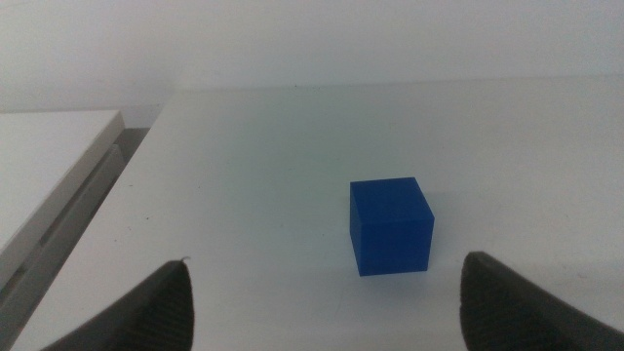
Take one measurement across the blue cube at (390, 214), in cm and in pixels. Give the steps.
True size ≈ 6.8 cm
Edge pixels: (388, 178), (395, 273)
Size in pixels = √((395 - 388)² + (273 - 178)²) = 95 px
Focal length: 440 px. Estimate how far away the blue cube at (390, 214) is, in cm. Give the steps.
Depth = focal length × true size / size in pixels = 440 × 6.8 / 95 = 31.5 cm
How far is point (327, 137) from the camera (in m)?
0.494
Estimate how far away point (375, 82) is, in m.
0.612
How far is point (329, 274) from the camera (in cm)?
32.5
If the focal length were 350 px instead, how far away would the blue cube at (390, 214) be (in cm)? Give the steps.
Depth = focal length × true size / size in pixels = 350 × 6.8 / 95 = 25.1 cm
